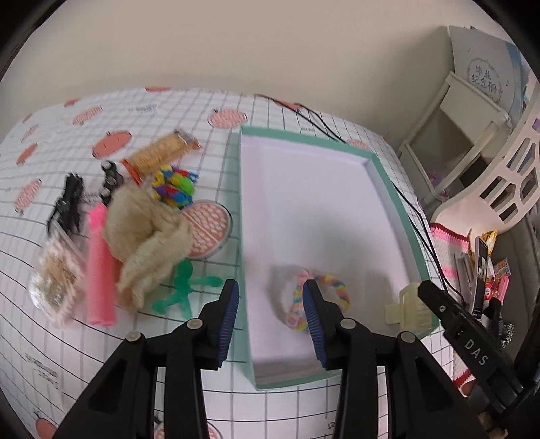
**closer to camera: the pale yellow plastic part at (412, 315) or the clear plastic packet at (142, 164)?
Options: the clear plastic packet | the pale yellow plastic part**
the pale yellow plastic part

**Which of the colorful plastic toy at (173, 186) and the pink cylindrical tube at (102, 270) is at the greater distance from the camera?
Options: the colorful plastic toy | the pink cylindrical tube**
the colorful plastic toy

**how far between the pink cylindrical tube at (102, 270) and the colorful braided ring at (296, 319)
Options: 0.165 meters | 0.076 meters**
0.165 meters

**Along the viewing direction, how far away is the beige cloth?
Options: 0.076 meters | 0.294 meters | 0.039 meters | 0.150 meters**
0.150 meters

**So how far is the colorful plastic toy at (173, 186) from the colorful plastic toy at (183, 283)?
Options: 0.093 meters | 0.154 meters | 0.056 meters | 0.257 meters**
0.093 meters

